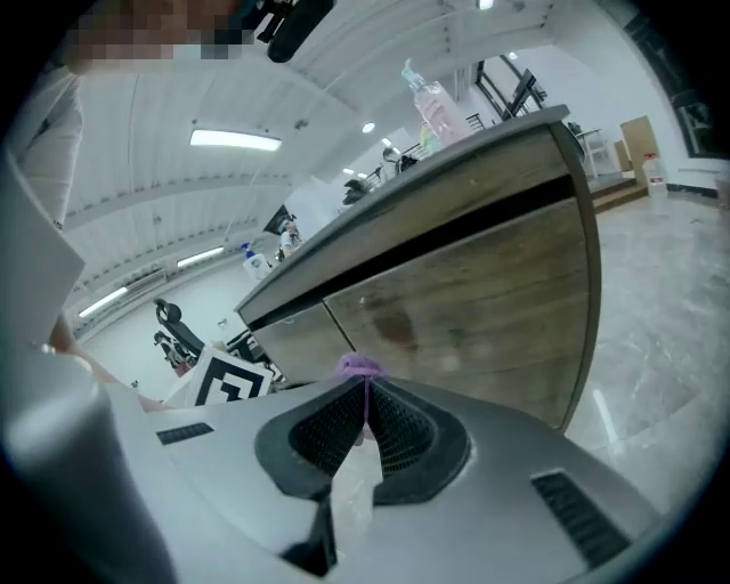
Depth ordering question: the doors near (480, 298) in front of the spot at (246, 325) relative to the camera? Yep
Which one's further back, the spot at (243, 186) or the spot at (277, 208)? The spot at (277, 208)
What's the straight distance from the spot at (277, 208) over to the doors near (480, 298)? About 15.3 ft
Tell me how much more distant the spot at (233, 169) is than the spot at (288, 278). About 5.4 ft
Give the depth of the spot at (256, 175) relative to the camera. About 7.4 ft
